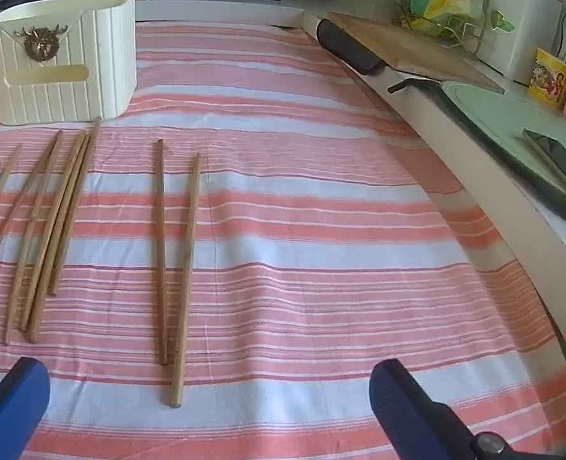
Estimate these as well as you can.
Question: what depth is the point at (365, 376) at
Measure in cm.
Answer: roughly 21.1 centimeters

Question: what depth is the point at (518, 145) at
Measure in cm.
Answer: roughly 34.7 centimeters

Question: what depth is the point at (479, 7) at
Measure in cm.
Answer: roughly 70.3 centimeters

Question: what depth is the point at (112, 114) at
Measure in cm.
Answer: roughly 37.5 centimeters

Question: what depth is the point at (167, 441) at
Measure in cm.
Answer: roughly 15.8 centimeters

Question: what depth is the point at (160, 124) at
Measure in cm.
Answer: roughly 37.9 centimeters

